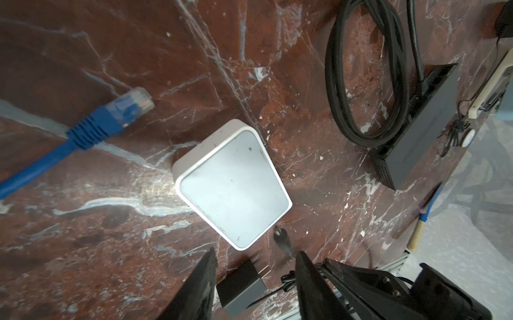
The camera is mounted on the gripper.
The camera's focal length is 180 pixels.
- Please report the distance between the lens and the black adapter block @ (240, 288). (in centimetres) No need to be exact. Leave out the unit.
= 20
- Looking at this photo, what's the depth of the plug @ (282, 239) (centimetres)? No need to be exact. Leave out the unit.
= 24
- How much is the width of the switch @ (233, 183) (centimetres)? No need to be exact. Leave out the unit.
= 7
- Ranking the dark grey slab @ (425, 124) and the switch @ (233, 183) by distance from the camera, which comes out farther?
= dark grey slab
